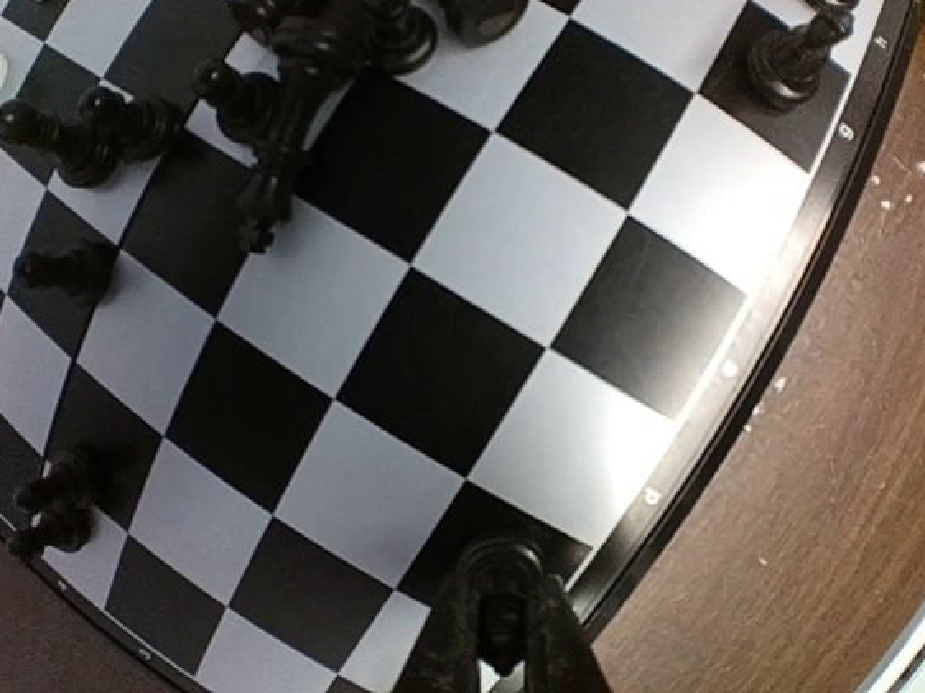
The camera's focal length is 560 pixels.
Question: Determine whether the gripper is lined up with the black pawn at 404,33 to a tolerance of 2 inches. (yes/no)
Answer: No.

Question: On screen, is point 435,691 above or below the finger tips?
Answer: Below.

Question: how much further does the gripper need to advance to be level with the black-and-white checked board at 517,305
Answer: Approximately 1.4 inches.

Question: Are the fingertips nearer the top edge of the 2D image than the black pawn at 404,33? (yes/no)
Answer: No.

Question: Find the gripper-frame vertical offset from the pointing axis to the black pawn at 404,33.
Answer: Up: 3.8 inches.

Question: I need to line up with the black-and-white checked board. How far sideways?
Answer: Right: 0.1 inches.

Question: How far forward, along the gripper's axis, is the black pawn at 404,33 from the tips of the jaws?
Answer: Approximately 1.9 inches.

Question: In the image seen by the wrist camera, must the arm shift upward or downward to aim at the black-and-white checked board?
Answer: Up.

